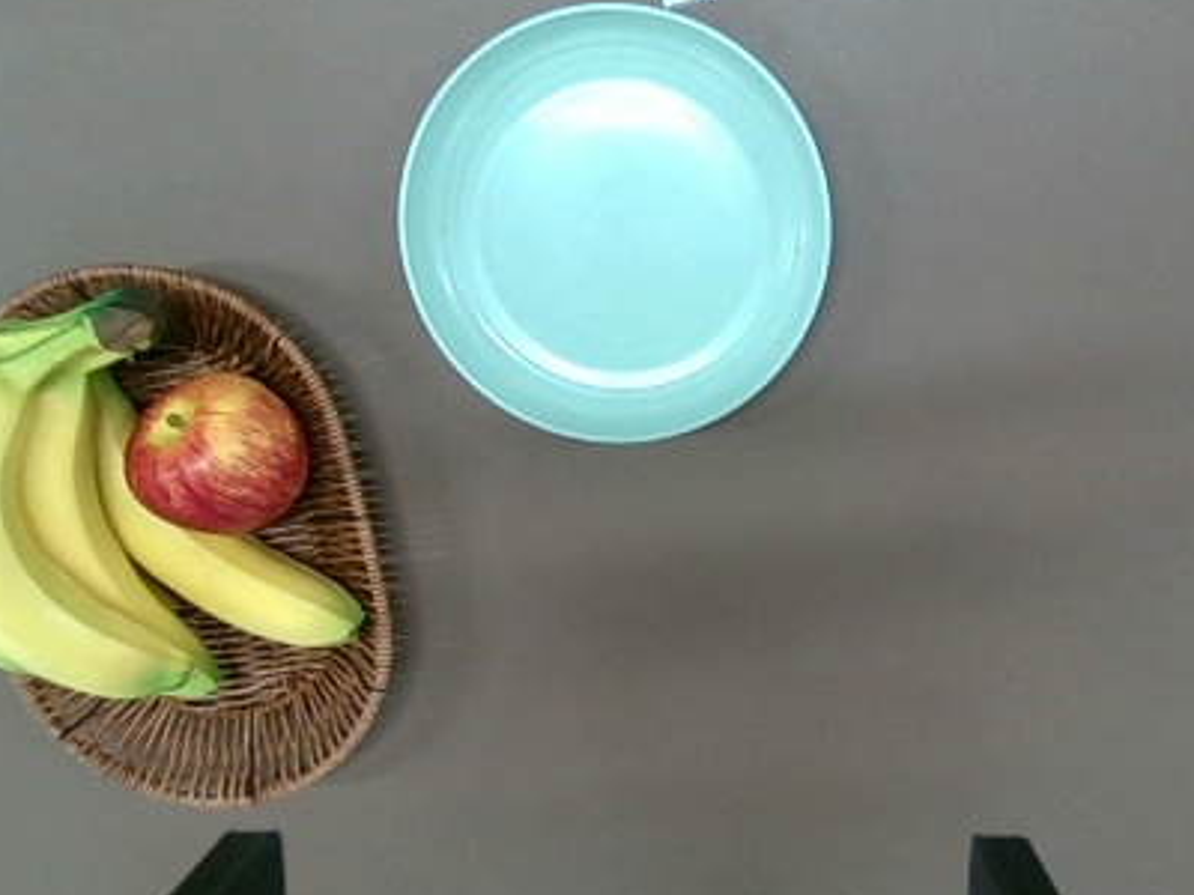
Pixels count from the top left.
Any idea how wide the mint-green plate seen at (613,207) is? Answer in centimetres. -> 19.5 centimeters.
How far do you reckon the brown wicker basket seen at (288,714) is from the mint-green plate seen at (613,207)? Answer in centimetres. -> 31.0 centimeters.
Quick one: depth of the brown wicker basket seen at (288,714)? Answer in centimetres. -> 59.5 centimeters.
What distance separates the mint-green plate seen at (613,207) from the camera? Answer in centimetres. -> 54.3 centimeters.
